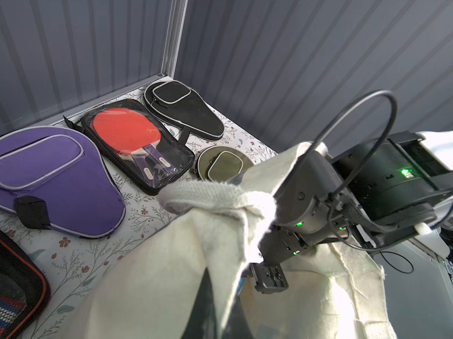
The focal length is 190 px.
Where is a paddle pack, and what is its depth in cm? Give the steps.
Pixel: (39, 174)
Opposite edges: (40, 228), (57, 126)
Size in the image = √((57 - 40)² + (228 - 126)²) = 103 px
Physical size ≈ 21.3 cm
Depth = focal length × physical size / size in the image = 190 × 21.3 / 103 = 39.3 cm
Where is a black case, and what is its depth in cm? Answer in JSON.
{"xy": [178, 155], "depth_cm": 51.0}
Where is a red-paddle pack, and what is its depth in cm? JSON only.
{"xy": [131, 137], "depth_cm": 48.5}
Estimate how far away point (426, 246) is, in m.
0.725
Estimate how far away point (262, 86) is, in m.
0.668
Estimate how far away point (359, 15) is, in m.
0.471
